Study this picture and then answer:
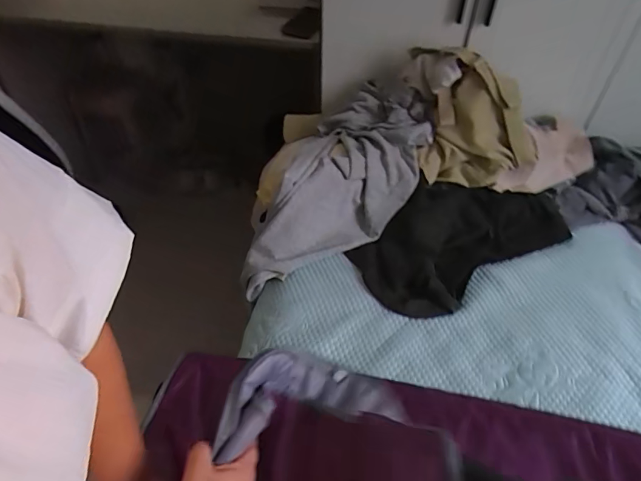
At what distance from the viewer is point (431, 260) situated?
3.061ft

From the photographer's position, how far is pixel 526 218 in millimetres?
1009

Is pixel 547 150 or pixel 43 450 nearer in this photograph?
pixel 43 450

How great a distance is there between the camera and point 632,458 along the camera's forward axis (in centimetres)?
58.8

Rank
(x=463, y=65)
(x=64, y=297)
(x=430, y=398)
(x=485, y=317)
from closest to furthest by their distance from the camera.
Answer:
(x=64, y=297) → (x=430, y=398) → (x=485, y=317) → (x=463, y=65)

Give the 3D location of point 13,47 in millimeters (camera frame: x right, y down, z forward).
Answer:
(-996, -626, 1440)

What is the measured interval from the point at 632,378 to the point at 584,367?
0.080m

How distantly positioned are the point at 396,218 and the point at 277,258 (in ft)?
0.923

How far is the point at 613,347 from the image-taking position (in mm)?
822

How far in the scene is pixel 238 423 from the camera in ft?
1.584

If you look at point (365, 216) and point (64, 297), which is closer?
point (64, 297)

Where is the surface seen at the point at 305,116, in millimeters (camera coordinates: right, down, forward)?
(-43, -347, 1245)

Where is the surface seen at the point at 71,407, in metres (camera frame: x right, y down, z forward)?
(-0.171, 0.114, 0.304)

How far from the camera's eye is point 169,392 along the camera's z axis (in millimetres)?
693

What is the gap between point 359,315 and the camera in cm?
88.7

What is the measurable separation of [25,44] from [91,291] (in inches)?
57.98

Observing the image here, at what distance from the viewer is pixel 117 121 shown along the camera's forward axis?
1570mm

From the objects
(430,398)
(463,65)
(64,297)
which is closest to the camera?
(64,297)

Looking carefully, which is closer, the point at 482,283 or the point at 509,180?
the point at 482,283

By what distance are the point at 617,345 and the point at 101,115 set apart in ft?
5.333

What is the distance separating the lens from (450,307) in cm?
85.8

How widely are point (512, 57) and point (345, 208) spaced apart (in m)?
0.572

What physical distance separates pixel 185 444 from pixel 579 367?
0.679 metres
